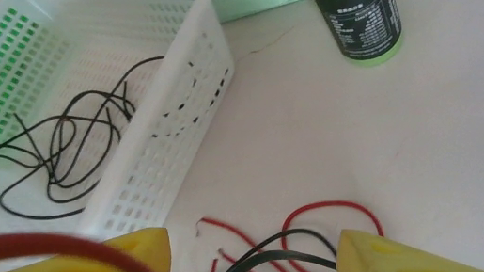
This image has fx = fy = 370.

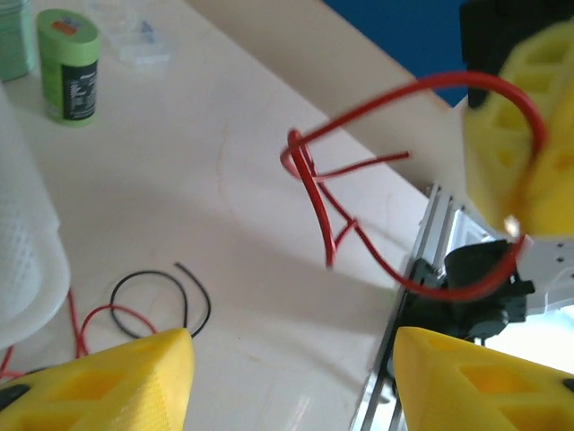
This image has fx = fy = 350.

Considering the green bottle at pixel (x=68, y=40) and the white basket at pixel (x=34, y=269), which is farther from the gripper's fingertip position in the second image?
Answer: the green bottle
